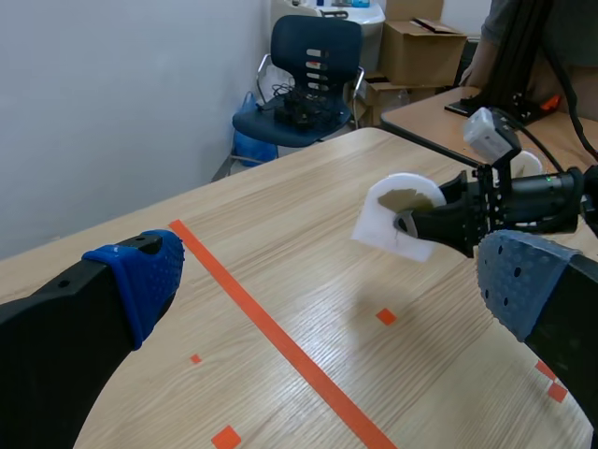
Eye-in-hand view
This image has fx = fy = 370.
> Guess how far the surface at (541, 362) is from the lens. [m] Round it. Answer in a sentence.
The distance between the lens and the surface at (541, 362) is 0.38 m.
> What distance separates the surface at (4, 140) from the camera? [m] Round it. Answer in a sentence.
In camera coordinates, the surface at (4, 140) has a depth of 0.95 m.
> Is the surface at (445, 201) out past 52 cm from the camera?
No
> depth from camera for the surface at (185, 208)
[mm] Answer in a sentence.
Relative to the camera, the surface at (185, 208) sits at a depth of 565 mm.
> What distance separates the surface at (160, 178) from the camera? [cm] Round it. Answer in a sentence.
The surface at (160, 178) sits 150 cm from the camera.
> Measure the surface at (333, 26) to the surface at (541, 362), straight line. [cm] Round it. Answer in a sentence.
The Euclidean distance from the surface at (333, 26) to the surface at (541, 362) measures 156 cm.
